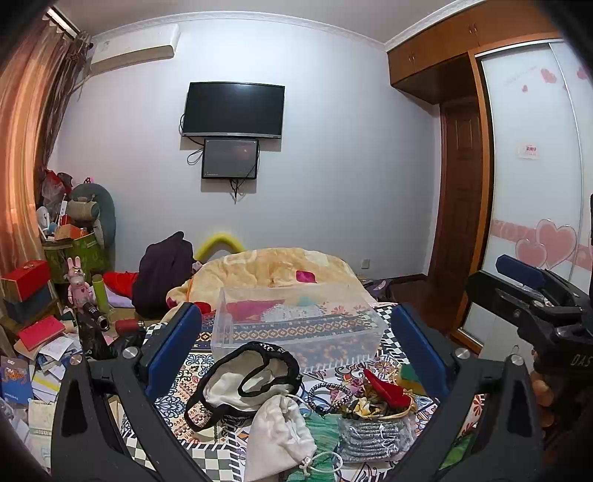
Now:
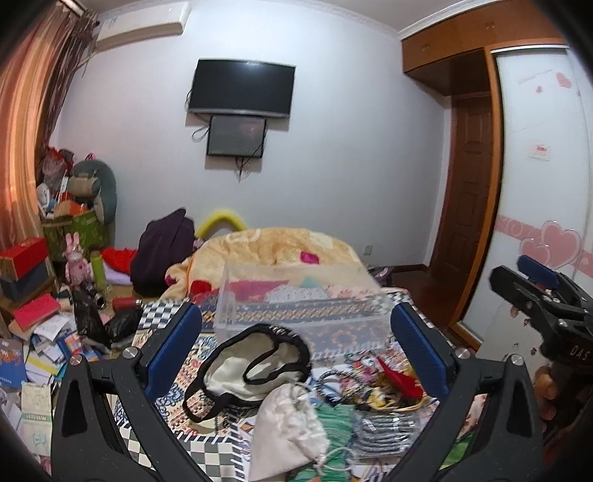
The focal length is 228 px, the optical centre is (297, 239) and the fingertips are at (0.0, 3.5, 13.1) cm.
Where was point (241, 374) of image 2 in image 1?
[236, 388]
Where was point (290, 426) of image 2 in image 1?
[278, 432]
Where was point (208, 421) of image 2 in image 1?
[207, 429]
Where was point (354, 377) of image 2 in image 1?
[343, 389]
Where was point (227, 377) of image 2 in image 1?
[224, 391]
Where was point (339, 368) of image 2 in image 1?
[329, 381]
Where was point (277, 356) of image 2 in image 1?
[268, 370]
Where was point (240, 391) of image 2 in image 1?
[237, 403]
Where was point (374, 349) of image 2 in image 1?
[364, 362]
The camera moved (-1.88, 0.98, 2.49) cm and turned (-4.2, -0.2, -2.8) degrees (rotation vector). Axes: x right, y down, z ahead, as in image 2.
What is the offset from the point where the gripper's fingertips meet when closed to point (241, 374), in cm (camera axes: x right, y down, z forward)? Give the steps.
Match in image 1: (236, 388)
Lens distortion: too large to triangulate
Estimated depth: about 22.0 cm
Right of the camera: about -6.3 cm
Down from the camera: about 15.3 cm
From the fingertips = (right, down, depth) - fingertips = (-6.3, 15.3, 22.0) - (0.0, 3.5, 13.1) = (-6.3, 11.8, 8.9) cm
If I closed now, would that point be between the fingertips? no
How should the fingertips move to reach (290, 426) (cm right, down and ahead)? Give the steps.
Match in image 1: (278, 432)
Lens distortion: too large to triangulate
Estimated depth: about 14.2 cm
Right of the camera: about -0.6 cm
Down from the camera: about 15.6 cm
From the fingertips = (right, down, depth) - fingertips = (-0.6, 15.6, 14.2) - (0.0, 3.5, 13.1) = (-0.6, 12.1, 1.1) cm
If I closed now, would that point be between the fingertips? no
